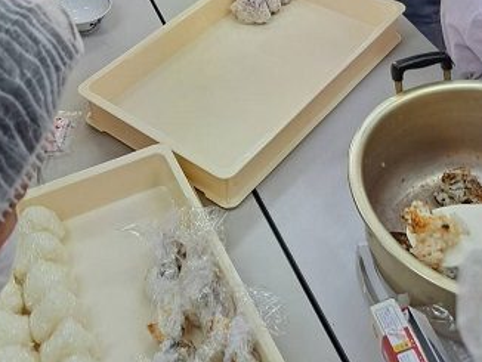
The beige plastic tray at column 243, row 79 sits 1.72 m from the camera.
